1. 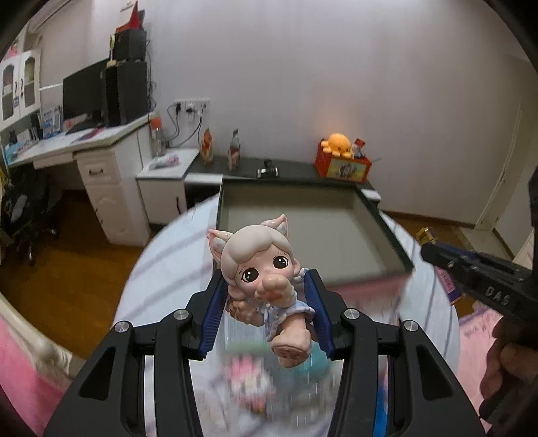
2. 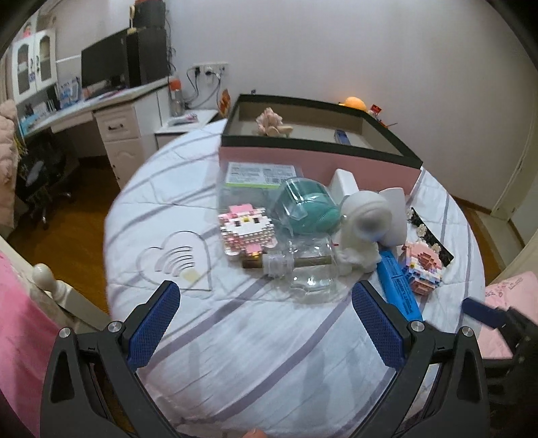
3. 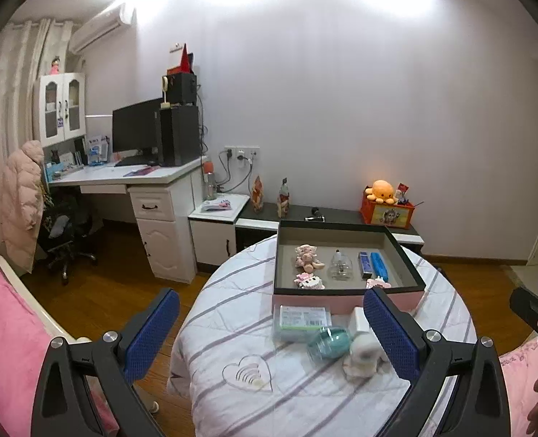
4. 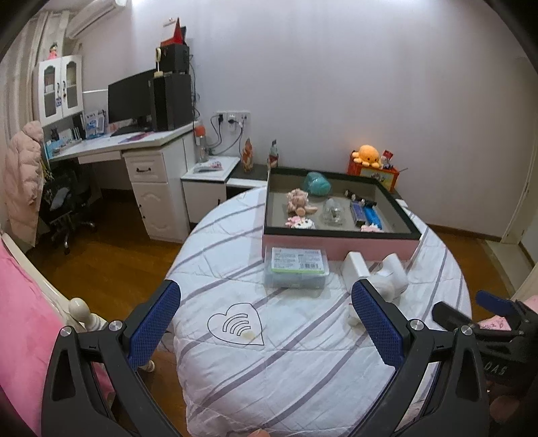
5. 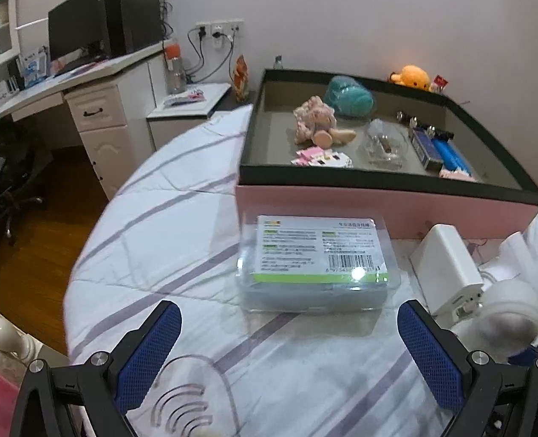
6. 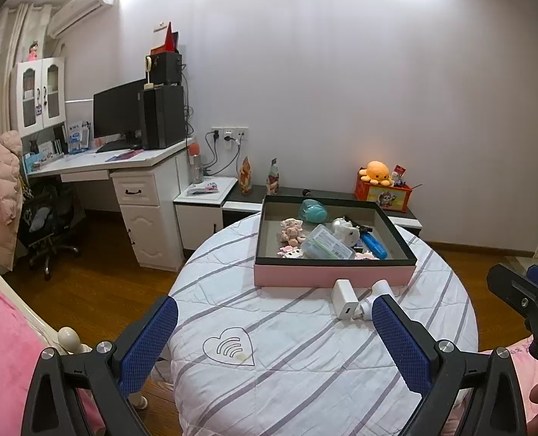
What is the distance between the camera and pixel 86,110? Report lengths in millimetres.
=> 1455 mm
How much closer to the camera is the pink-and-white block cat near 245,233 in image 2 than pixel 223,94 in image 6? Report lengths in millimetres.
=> 1180 mm
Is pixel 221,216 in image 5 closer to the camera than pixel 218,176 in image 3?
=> Yes
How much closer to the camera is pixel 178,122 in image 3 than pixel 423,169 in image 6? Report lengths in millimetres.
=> 232 mm
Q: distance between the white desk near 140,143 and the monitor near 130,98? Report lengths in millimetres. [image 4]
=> 625 mm
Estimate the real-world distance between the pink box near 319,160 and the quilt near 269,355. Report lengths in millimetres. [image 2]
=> 206 mm
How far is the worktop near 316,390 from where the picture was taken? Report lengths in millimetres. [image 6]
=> 217 mm
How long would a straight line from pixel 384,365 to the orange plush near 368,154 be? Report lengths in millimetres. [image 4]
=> 1259 mm
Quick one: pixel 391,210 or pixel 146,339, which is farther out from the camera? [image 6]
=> Pixel 391,210
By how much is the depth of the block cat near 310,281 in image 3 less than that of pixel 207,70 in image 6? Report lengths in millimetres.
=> 883 mm
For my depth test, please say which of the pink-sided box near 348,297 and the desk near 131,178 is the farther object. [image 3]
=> The desk
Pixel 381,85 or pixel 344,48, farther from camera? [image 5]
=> Pixel 344,48
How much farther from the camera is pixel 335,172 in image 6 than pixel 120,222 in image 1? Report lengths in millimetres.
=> 465 mm
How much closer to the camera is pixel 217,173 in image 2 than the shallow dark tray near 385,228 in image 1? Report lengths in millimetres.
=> 52 mm
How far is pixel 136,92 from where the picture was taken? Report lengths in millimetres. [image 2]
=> 745 mm
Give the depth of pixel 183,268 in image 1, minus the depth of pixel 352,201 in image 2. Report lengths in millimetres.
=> 123 mm
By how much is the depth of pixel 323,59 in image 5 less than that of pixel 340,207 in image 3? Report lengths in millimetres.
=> 430 mm
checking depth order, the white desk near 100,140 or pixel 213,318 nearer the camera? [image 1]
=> Pixel 213,318
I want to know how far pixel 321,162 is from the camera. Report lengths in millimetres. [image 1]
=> 1268 mm
